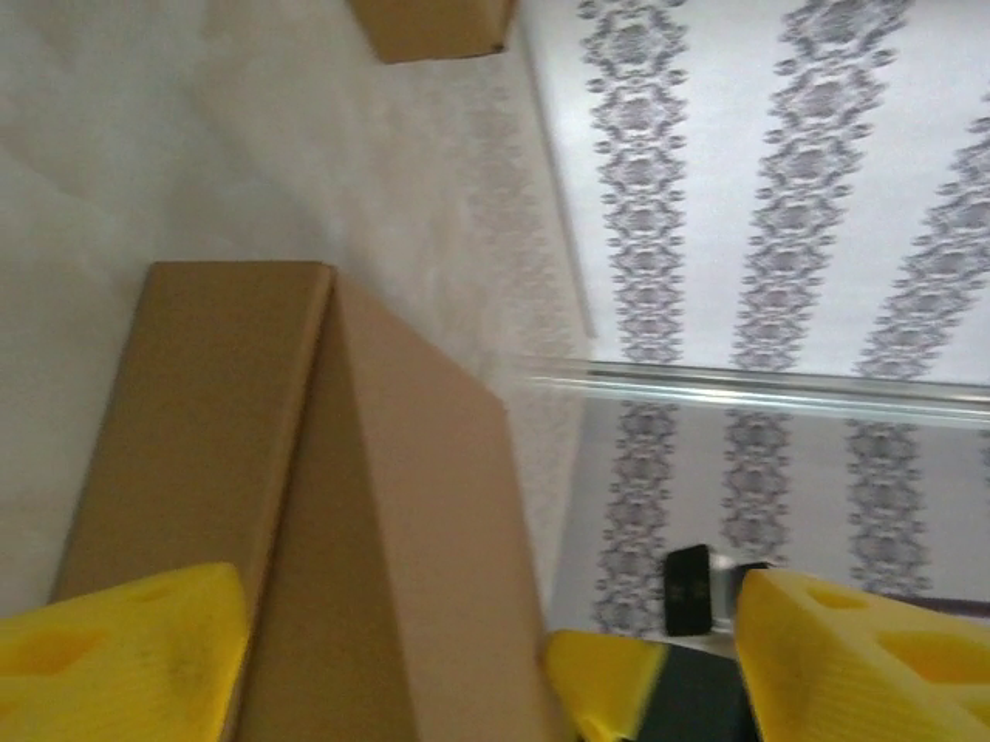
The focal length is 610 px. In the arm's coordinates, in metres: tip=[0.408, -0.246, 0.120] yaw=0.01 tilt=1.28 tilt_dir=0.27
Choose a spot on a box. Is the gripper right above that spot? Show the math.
Box: pixel (310, 510)
Spot straight below the gripper: (15, 510)
Gap right in the picture ≈ 0.021 m
Gap up in the picture ≈ -0.001 m
Picture right, in the arm's axes = (cos(yaw), sin(yaw)) = (cos(0.01), sin(0.01)) = (1.000, 0.010)
Picture up, in the arm's axes = (-sin(yaw), cos(yaw)) = (-0.010, 1.000)
Move = gap right × picture right + gap up × picture up = 0.021 × (1.000, 0.010) + (-0.001) × (-0.010, 1.000) = (0.021, -0.001) m
Target = tip + move = (0.408, -0.246) + (0.021, -0.001) = (0.429, -0.247) m
Distance to move = √(0.021² + (-0.001)²) = 0.021 m
Lined up (within 0.02 m)? 0.021 ≥ 0.02, so no
